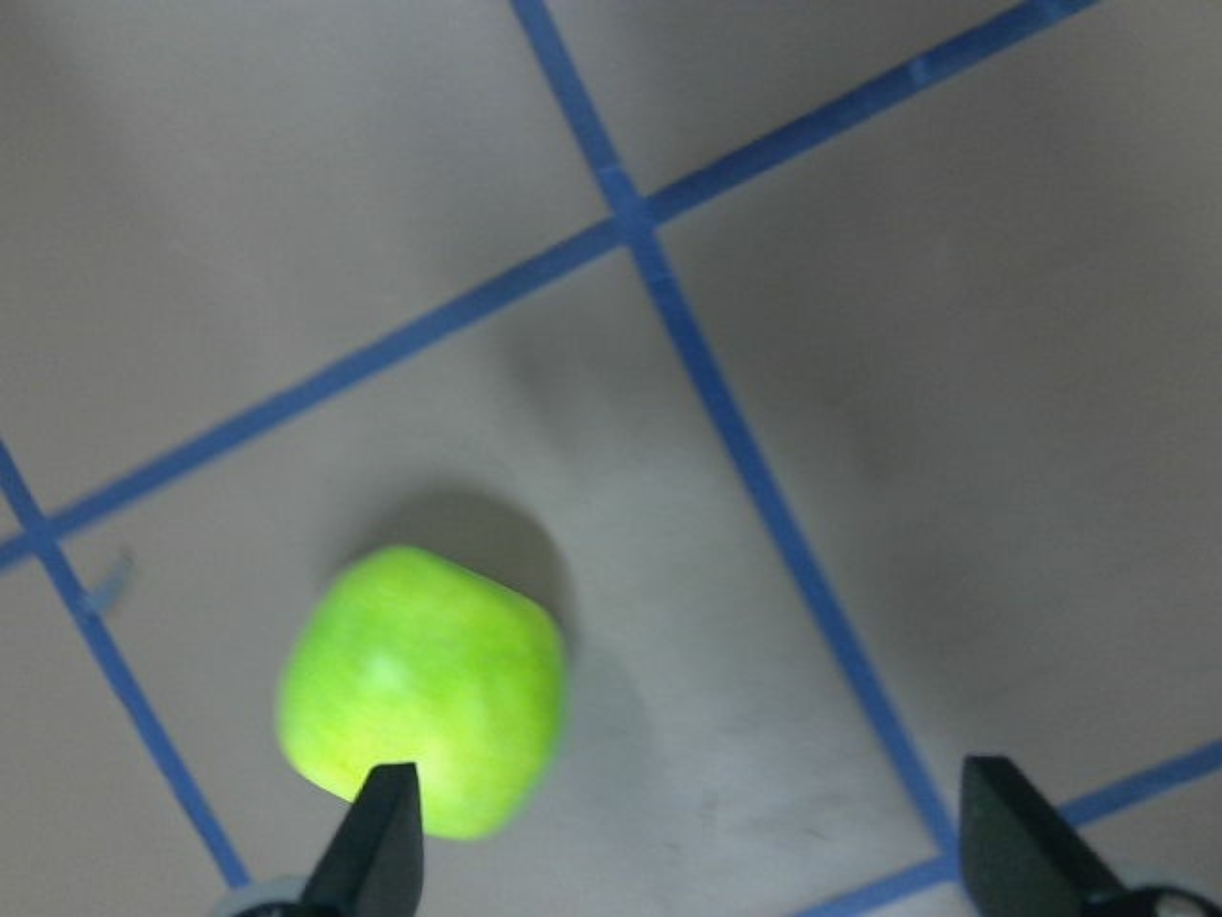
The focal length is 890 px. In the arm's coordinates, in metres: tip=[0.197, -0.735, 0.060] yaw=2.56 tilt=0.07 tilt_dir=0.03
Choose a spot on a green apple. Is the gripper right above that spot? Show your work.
Green apple: pixel (422, 663)
Spot straight below the gripper: (678, 593)
Offset right in the image: about -0.069 m
Offset up in the image: about -0.007 m
Image right, in the arm's axes = (cos(yaw), sin(yaw)) = (cos(2.56), sin(2.56)) = (-0.836, 0.549)
Image up, in the arm's axes = (-sin(yaw), cos(yaw)) = (-0.549, -0.836)
Move = offset right * image right + offset up * image up = -0.069 * (-0.836, 0.549) + (-0.007) * (-0.549, -0.836) = (0.062, -0.032) m
Target = tip + move = (0.197, -0.735) + (0.062, -0.032) = (0.259, -0.767) m
Distance to move = sqrt(0.062^2 + (-0.032)^2) = 0.070 m
Lined up (within 0.02 m)? 0.070 >= 0.02, so no
